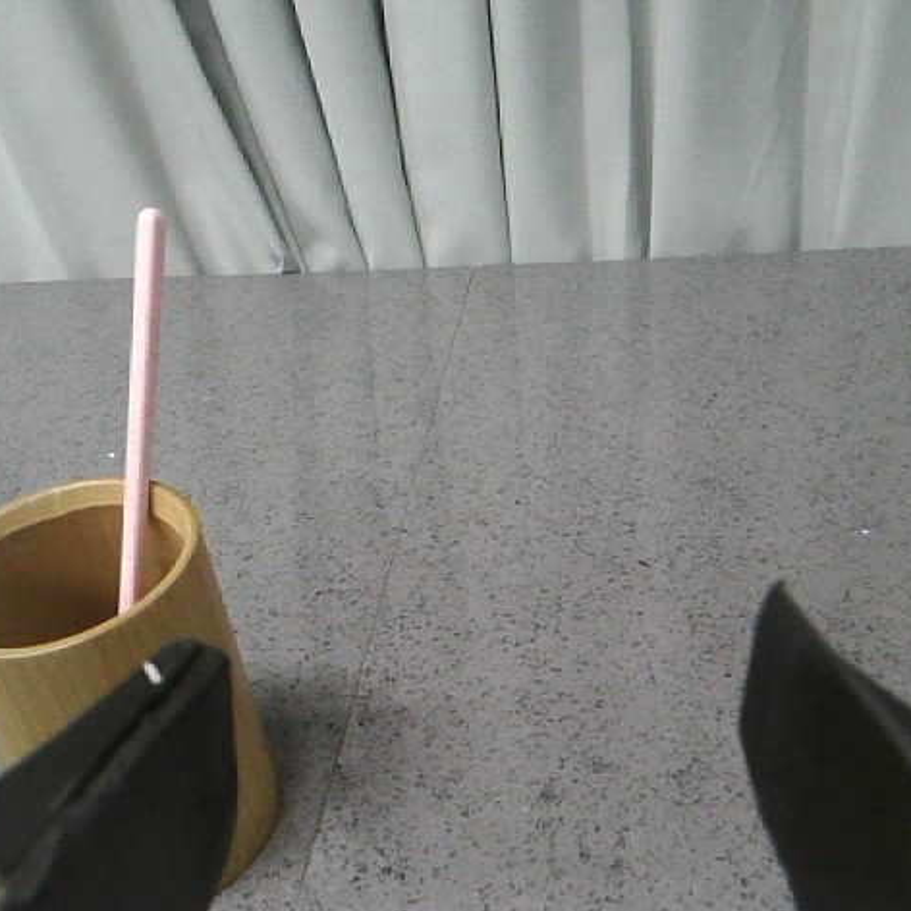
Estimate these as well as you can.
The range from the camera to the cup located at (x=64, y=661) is 26 centimetres.
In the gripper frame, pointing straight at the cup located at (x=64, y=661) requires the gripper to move down.
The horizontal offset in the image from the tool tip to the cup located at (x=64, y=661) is 11 centimetres left.
